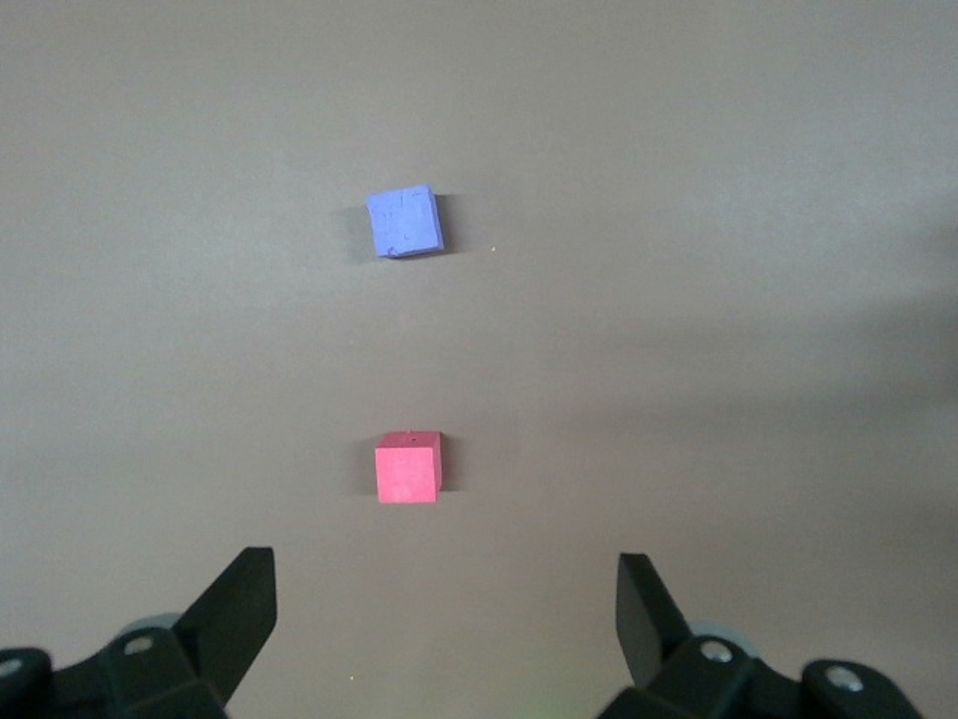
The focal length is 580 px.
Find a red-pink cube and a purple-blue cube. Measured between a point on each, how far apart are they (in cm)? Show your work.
Red-pink cube: pixel (407, 466), depth ~ 59.4 cm
Purple-blue cube: pixel (404, 222), depth ~ 55.7 cm
Gap in the image plane ~ 24.1 cm
Depth gap = 59.4 - 55.7 = 3.7 cm
Total distance = sqrt(gap in the image plane**2 + depth gap**2) = sqrt(24.1**2 + 3.7**2) = 24.4 cm
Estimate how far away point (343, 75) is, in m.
0.592
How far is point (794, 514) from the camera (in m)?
0.646
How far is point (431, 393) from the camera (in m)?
0.639
